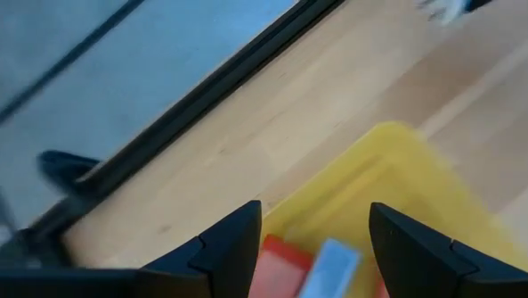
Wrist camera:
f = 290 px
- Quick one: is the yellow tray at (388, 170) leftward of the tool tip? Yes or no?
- no
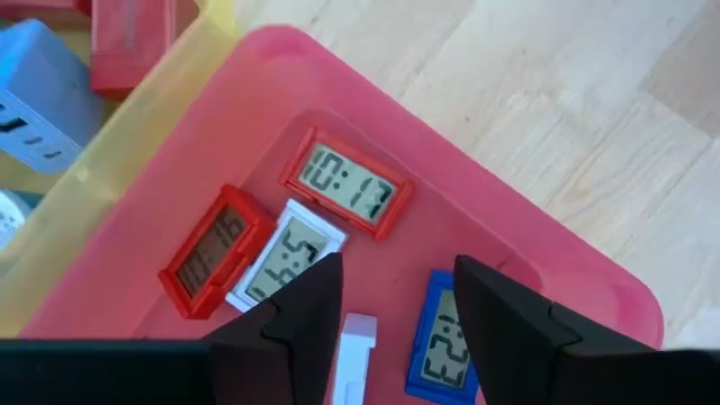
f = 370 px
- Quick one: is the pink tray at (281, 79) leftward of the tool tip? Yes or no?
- yes
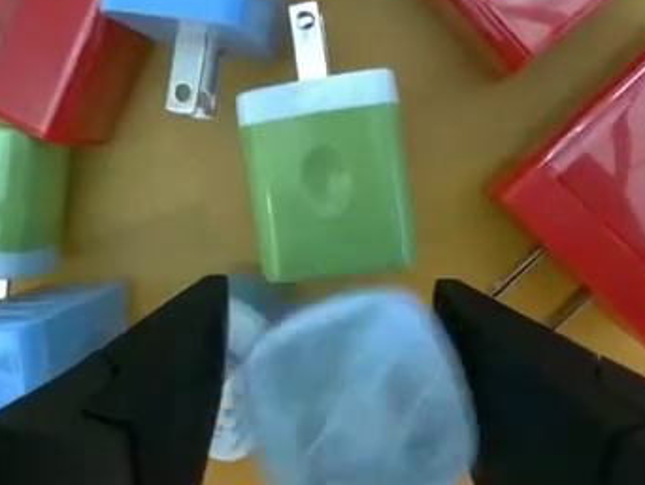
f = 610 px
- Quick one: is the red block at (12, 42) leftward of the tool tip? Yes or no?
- yes
